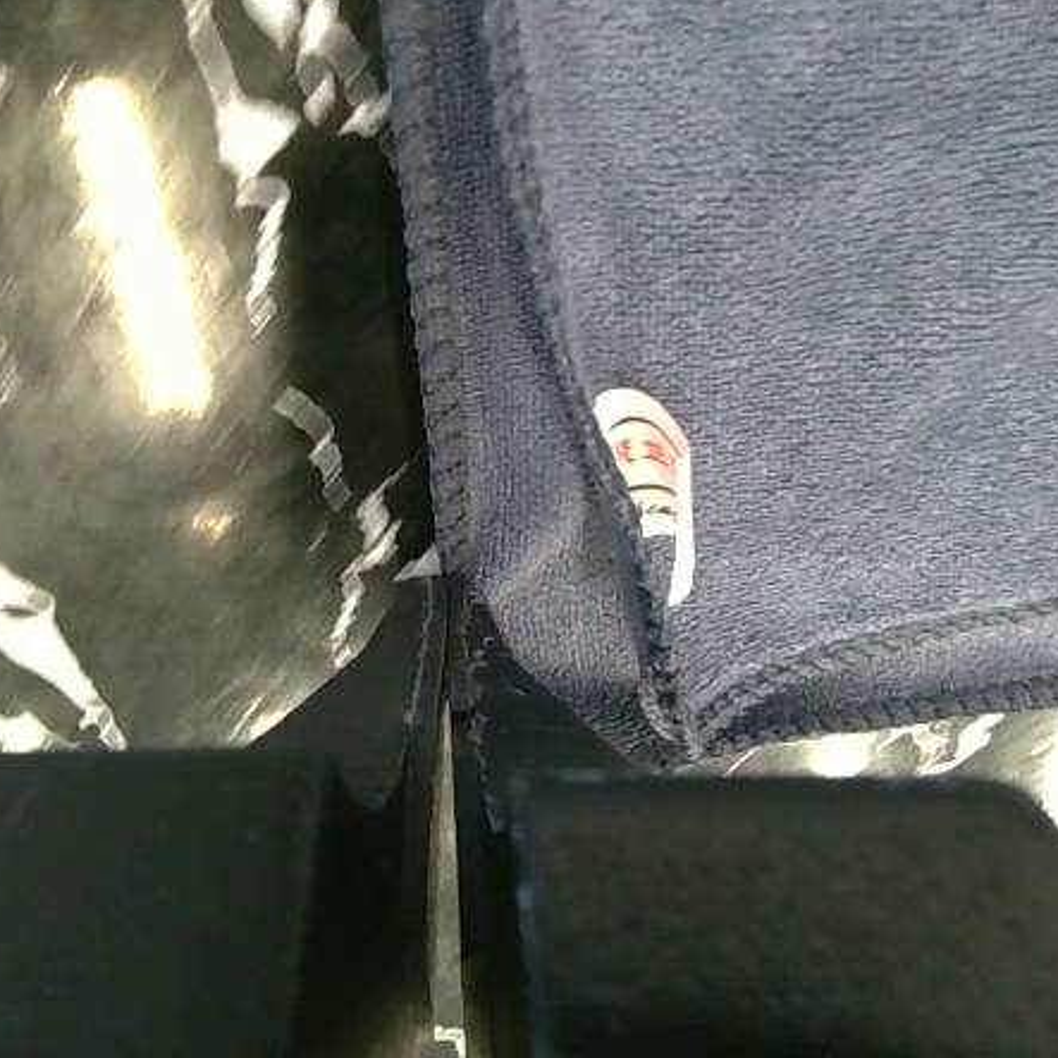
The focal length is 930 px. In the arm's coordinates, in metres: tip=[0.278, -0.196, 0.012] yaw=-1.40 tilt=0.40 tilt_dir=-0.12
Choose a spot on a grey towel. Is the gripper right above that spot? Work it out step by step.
Grey towel: at (858, 187)
Where the gripper would land: (450, 614)
Gap right in the picture ≈ 0.058 m
Gap up in the picture ≈ 0.065 m
Picture right, in the arm's axes = (cos(yaw), sin(yaw)) = (cos(-1.40), sin(-1.40)) = (0.170, -0.985)
Picture up, in the arm's axes = (-sin(yaw), cos(yaw)) = (0.985, 0.170)
Move = gap right × picture right + gap up × picture up = 0.058 × (0.170, -0.985) + 0.065 × (0.985, 0.170) = (0.074, -0.046) m
New position = tip + move = (0.278, -0.196) + (0.074, -0.046) = (0.352, -0.242) m
Length of the move = √(0.074² + (-0.046)²) = 0.087 m
Lined up (within 0.02 m)? 0.087 ≥ 0.02, so no
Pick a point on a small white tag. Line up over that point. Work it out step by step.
Small white tag: at (653, 454)
Where the gripper would land: (450, 614)
Gap right in the picture ≈ 0.032 m
Gap up in the picture ≈ 0.025 m
Picture right, in the arm's axes = (cos(yaw), sin(yaw)) = (cos(-1.40), sin(-1.40)) = (0.170, -0.985)
Picture up, in the arm's axes = (-sin(yaw), cos(yaw)) = (0.985, 0.170)
Move = gap right × picture right + gap up × picture up = 0.032 × (0.170, -0.985) + 0.025 × (0.985, 0.170) = (0.030, -0.027) m
New position = tip + move = (0.278, -0.196) + (0.030, -0.027) = (0.308, -0.223) m
Length of the move = √(0.030² + (-0.027)²) = 0.040 m
Lined up before the move (within 0.02 m)? 0.040 ≥ 0.02, so no
